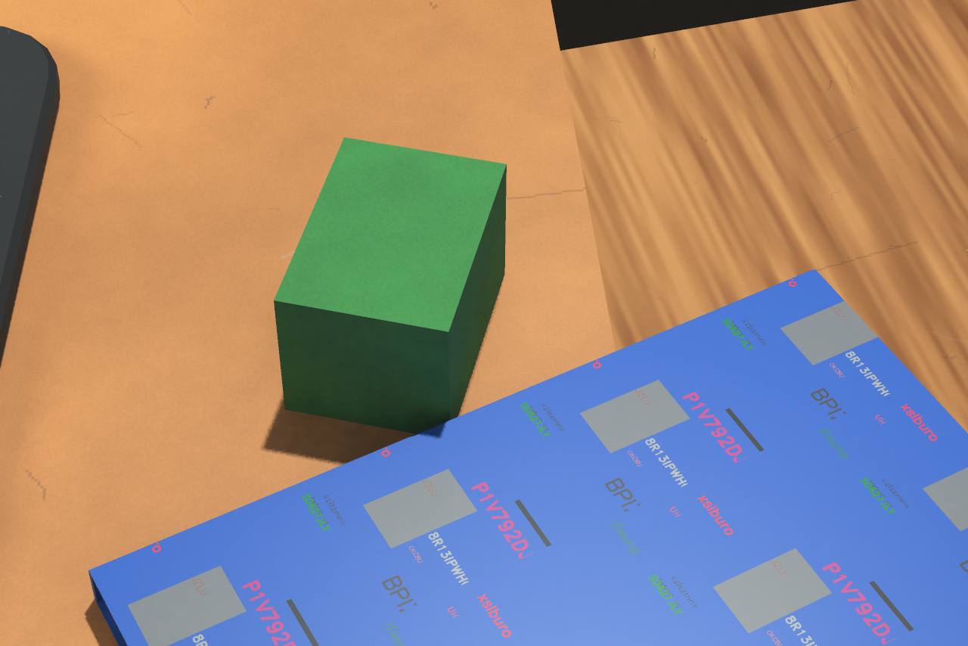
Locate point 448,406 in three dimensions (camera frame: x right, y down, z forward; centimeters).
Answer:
(-0.8, 2.0, 48.4)

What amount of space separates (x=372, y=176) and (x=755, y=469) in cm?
11.7

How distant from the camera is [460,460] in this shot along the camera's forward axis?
473 millimetres

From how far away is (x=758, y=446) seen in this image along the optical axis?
0.48 meters

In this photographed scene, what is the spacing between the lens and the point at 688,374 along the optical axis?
49.2 centimetres

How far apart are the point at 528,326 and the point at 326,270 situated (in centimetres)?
6.4

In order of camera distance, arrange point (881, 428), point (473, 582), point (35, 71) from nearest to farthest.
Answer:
1. point (473, 582)
2. point (881, 428)
3. point (35, 71)

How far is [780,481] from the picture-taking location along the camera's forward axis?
469 millimetres

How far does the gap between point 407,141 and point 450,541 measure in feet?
0.48

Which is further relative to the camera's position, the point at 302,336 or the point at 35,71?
the point at 35,71

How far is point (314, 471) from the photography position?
19.13 inches

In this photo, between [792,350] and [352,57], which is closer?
[792,350]

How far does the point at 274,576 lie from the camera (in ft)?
1.48

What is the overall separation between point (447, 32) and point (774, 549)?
0.693 feet

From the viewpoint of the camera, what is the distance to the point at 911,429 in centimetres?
48.0

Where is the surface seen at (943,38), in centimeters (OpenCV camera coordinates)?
(13.5, -8.3, 59.8)

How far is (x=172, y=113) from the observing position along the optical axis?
0.57m
